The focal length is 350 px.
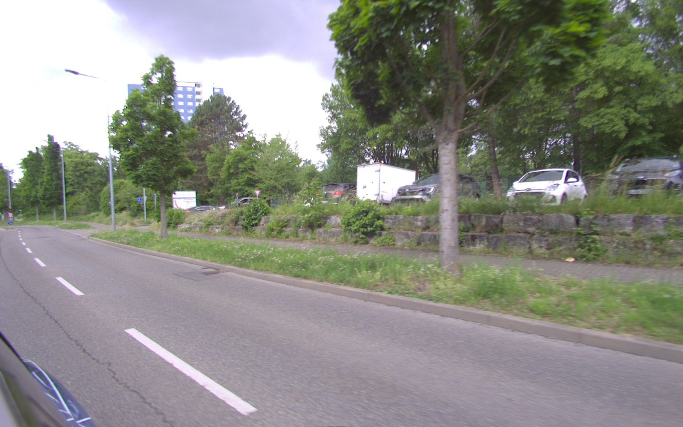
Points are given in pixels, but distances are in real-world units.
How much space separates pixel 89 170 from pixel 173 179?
62.5 m

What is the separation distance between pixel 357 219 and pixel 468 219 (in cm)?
383

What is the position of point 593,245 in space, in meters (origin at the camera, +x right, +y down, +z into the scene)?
(5.73, 0.72, 7.89)

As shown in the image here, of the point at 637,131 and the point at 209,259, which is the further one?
the point at 637,131

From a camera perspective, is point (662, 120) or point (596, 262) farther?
point (662, 120)

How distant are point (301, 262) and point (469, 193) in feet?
20.1

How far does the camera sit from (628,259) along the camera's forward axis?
732 centimetres

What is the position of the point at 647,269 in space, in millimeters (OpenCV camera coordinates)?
(5803, 1028, 6618)

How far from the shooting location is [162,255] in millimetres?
12828

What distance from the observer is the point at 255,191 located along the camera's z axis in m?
46.3

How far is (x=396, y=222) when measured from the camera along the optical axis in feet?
39.3

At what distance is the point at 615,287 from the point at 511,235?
4.26 meters

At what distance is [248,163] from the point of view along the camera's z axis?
47457mm

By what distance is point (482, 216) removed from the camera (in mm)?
9929

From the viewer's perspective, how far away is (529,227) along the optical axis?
9113 mm

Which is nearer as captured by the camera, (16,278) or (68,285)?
(68,285)

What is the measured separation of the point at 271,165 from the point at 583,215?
37876 mm

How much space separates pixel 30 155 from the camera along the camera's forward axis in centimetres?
6006

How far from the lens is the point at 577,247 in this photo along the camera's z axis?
26.7 ft

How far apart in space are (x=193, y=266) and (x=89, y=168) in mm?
72721

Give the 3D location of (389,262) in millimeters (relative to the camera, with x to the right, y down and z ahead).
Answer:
(1120, 1026, 7465)

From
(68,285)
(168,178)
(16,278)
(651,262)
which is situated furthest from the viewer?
(168,178)

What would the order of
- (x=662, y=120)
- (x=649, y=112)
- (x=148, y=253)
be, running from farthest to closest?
(x=662, y=120) → (x=649, y=112) → (x=148, y=253)
